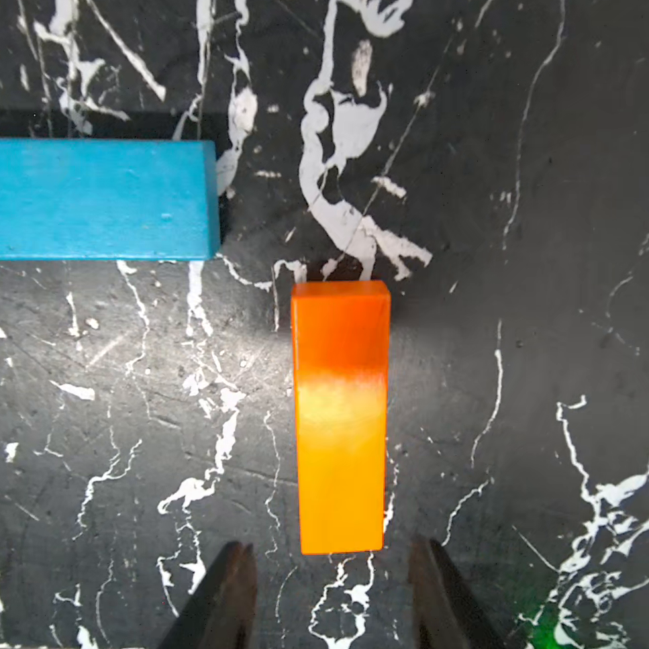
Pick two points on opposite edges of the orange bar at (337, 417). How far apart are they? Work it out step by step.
Real size ~ 2.6 cm
Opposite edges: (296, 418), (386, 416)
Size in pixels = sqrt((386 - 296)**2 + (418 - 416)**2) = 90 px
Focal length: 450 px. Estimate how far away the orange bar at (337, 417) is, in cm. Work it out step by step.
Depth = focal length * real size / size in pixels = 450 * 2.6 / 90 = 13.0 cm
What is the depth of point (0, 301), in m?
0.139
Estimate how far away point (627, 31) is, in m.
0.123
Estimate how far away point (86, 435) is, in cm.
15.4
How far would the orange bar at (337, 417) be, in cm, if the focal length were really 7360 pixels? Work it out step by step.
Depth = focal length * real size / size in pixels = 7360 * 2.6 / 90 = 212.6 cm
